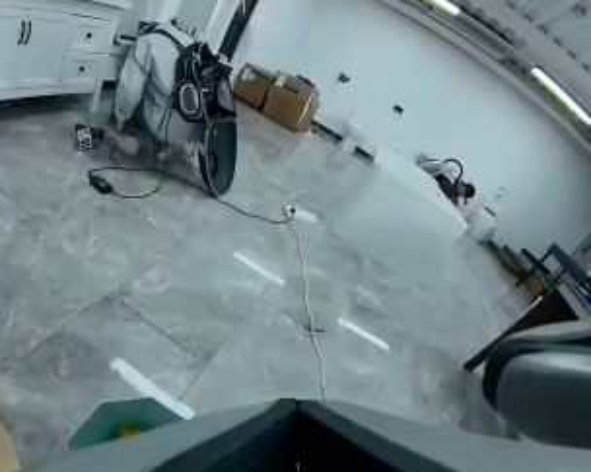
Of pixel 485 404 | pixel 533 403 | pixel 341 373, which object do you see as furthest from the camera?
pixel 485 404

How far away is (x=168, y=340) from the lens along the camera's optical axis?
0.85m

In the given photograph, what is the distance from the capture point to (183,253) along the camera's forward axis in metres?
1.19

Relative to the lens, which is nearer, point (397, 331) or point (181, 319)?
point (181, 319)

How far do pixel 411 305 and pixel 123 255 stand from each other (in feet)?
5.31

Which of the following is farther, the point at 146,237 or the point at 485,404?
the point at 485,404

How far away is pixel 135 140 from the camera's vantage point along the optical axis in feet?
5.24

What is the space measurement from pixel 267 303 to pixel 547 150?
5.76 meters

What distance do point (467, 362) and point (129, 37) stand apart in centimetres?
369.3

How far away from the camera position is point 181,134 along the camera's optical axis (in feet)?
4.99

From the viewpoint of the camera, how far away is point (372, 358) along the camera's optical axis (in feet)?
4.02

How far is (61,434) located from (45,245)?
66.5 centimetres

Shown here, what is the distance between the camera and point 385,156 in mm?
2223

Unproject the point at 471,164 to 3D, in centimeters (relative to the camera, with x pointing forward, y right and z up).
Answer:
(477.8, 314.4, 131.9)

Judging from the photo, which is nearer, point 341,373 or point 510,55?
point 341,373

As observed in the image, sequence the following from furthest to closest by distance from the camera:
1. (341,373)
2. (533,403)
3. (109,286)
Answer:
(341,373) → (109,286) → (533,403)

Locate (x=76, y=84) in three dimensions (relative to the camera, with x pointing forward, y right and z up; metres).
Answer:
(1.537, -1.405, 1.000)

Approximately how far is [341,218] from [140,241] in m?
1.30

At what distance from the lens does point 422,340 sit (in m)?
1.52

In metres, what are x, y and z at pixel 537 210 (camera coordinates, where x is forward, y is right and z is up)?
(4.604, 4.517, 0.525)

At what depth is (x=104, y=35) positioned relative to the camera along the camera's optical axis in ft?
4.90

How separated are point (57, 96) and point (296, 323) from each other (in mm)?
2359

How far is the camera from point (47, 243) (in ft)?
2.86
